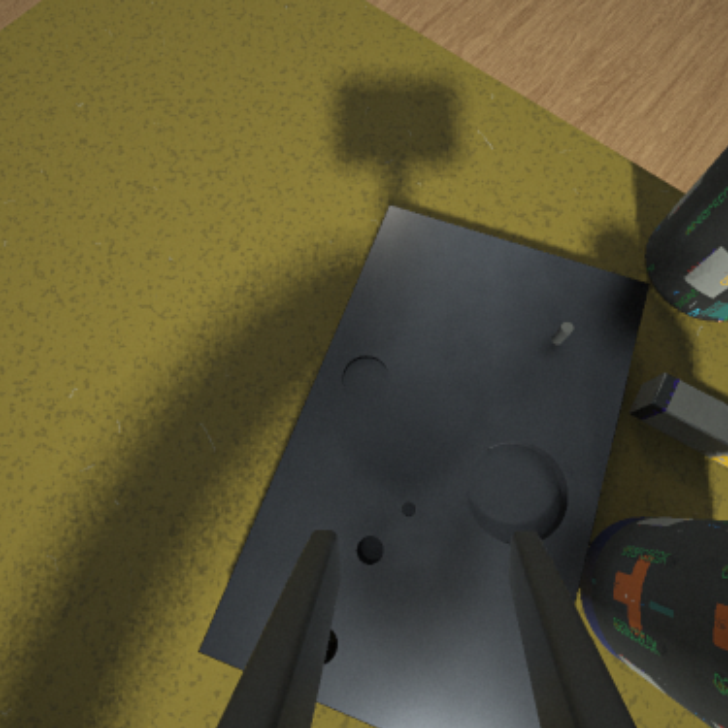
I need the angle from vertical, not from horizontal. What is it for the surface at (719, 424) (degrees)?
89
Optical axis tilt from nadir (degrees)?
18
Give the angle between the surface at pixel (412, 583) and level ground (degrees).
0
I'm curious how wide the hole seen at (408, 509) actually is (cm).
0.6
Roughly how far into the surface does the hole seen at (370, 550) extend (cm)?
1.7
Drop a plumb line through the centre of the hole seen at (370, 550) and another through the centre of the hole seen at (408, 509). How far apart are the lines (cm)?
2.2
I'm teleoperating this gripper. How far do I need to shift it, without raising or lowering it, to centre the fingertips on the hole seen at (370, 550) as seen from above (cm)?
2.0
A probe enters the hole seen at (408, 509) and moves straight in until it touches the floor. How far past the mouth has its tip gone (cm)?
0.7
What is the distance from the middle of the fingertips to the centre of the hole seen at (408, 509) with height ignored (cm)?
1.3
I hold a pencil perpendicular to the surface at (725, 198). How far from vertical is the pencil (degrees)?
90
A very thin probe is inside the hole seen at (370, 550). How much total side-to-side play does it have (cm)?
1.1
